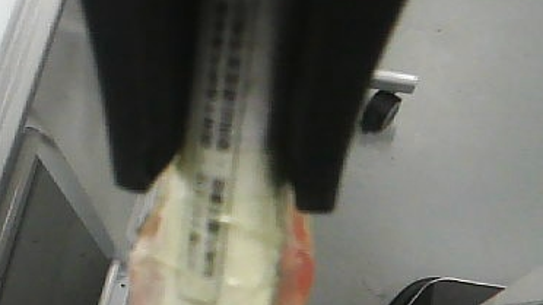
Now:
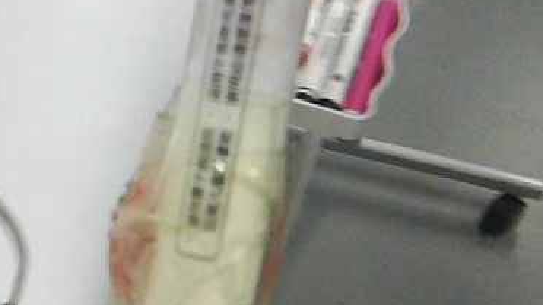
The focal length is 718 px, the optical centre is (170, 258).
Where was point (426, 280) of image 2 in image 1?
hidden
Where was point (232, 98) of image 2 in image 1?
moved
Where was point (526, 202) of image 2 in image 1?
[400, 96]
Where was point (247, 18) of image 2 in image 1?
moved
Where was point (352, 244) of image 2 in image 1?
hidden
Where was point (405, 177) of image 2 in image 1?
hidden
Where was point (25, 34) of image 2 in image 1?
out of view
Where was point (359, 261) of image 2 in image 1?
hidden
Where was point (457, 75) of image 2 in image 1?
out of view
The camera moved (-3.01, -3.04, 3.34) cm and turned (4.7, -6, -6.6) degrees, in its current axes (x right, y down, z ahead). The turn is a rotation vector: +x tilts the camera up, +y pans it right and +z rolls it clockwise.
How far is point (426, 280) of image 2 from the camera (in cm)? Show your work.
Same point in image 1: hidden, so can't triangulate
Depth ≈ 112.2 cm
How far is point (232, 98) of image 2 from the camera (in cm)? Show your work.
Same point in image 1: it moved, so can't triangulate
Depth ≈ 9.2 cm
